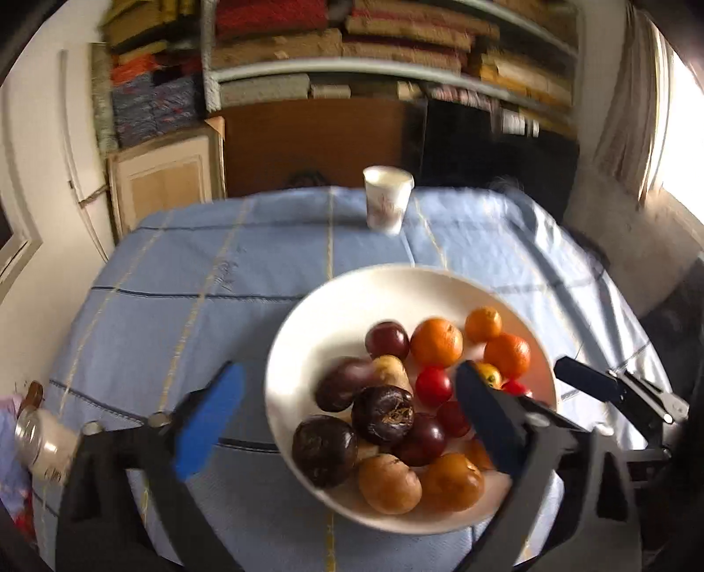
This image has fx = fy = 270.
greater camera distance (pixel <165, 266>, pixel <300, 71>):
pixel <300, 71>
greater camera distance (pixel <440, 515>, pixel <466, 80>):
pixel <466, 80>
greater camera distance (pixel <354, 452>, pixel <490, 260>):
pixel <490, 260>
